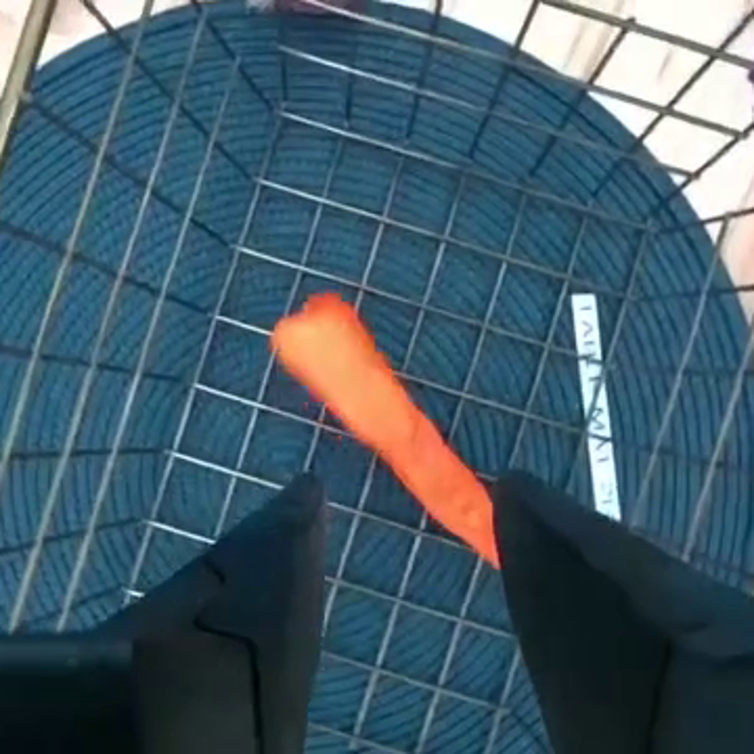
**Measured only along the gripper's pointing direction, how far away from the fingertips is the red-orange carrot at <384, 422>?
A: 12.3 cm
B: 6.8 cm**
A

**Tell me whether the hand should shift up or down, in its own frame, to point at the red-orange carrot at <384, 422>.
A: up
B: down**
B

